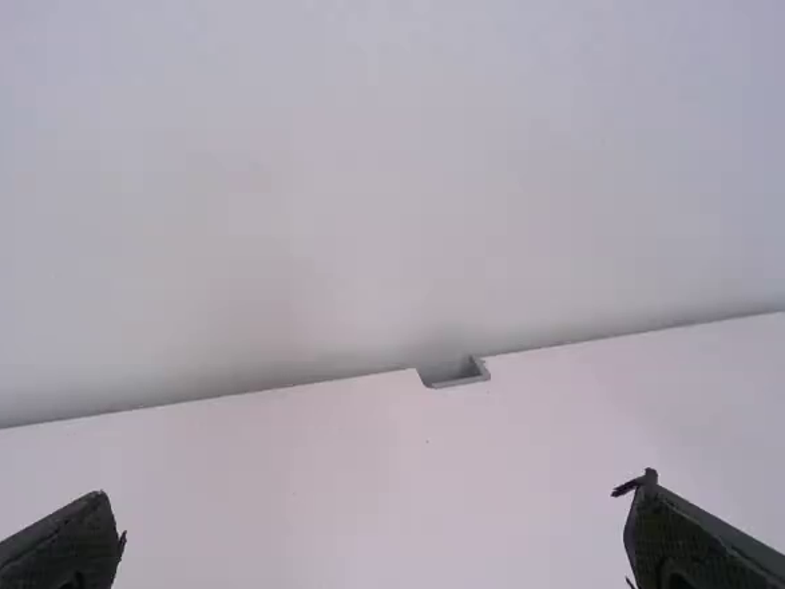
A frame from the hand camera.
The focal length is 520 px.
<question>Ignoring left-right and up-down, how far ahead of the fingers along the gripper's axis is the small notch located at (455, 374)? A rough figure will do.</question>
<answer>Approximately 38 cm.</answer>
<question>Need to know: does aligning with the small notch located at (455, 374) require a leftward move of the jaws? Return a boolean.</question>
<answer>False</answer>
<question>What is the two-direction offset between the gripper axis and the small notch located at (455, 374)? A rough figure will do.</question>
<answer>Right: 9 cm, down: 20 cm.</answer>
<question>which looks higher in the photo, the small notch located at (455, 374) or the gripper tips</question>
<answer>The small notch located at (455, 374).</answer>
